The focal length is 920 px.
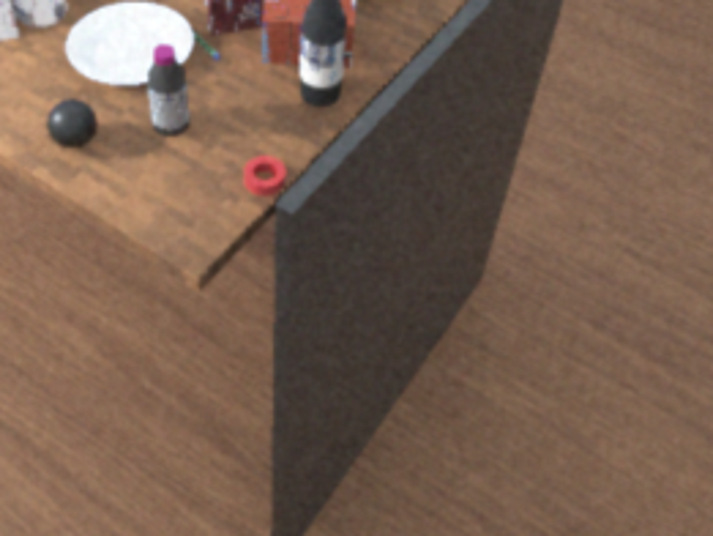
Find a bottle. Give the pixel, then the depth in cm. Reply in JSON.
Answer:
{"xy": [323, 39], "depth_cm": 119.4}

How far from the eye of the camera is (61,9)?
1.352 meters

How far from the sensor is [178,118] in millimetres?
1221

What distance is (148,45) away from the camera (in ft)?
4.408

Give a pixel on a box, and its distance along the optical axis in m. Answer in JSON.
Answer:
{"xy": [236, 6], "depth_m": 1.340}

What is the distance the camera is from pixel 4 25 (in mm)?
1313

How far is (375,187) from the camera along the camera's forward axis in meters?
1.057

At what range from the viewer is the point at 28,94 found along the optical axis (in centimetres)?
127.1
